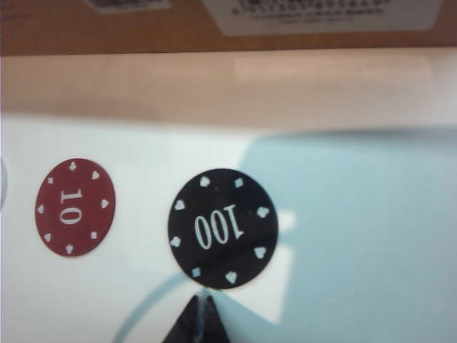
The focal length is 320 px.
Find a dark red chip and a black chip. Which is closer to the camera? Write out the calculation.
Dark red chip: pixel (75, 205), depth ~ 13.1 cm
Black chip: pixel (223, 219), depth ~ 11.0 cm
Comparison: 11.0 < 13.1
Closer to the camera: black chip
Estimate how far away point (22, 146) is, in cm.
14.8
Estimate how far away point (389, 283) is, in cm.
9.1
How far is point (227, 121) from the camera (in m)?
0.115
